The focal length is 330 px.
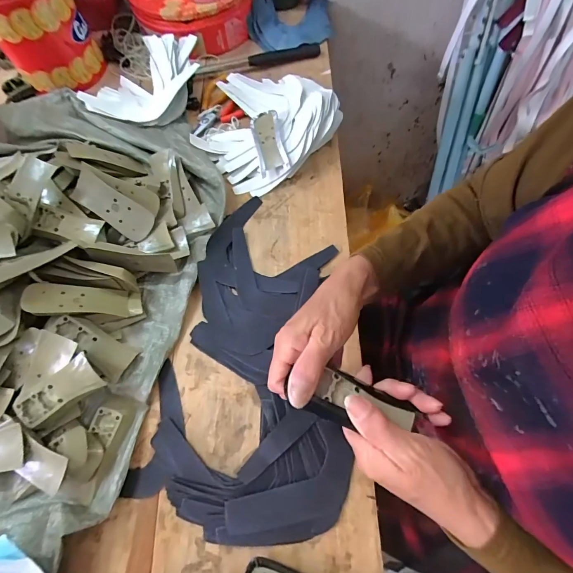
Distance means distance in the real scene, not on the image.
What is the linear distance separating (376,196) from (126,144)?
934 millimetres

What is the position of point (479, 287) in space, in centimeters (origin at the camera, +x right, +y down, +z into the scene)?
(14.7, 0.0, 25.2)

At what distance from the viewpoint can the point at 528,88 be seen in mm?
707

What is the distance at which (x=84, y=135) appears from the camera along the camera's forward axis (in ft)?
1.77

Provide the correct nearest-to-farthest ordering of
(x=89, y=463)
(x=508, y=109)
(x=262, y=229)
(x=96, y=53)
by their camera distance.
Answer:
(x=89, y=463)
(x=262, y=229)
(x=96, y=53)
(x=508, y=109)

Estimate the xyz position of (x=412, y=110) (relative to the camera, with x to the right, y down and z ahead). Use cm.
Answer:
(35.6, -49.6, 93.4)

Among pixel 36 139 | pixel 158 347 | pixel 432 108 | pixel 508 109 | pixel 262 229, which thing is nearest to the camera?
pixel 158 347

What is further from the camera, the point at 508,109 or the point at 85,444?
the point at 508,109

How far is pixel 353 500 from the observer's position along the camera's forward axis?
34.9 cm

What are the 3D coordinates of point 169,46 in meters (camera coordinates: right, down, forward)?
(-0.202, -0.417, 0.575)

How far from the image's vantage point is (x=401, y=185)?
1.20 metres

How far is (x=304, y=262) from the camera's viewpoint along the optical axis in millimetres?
457

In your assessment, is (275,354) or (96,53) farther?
(96,53)

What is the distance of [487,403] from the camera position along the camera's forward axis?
0.24 meters

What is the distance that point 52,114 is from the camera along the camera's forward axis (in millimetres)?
582

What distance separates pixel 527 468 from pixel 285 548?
0.25m

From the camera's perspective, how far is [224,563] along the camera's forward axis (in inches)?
13.30

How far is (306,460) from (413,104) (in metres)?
0.95

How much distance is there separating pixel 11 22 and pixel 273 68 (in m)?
0.41

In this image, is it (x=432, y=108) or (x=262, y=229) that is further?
(x=432, y=108)

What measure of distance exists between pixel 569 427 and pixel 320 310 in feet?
0.56

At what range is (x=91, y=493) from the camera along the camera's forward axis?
366 millimetres

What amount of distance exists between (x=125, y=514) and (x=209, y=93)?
634mm
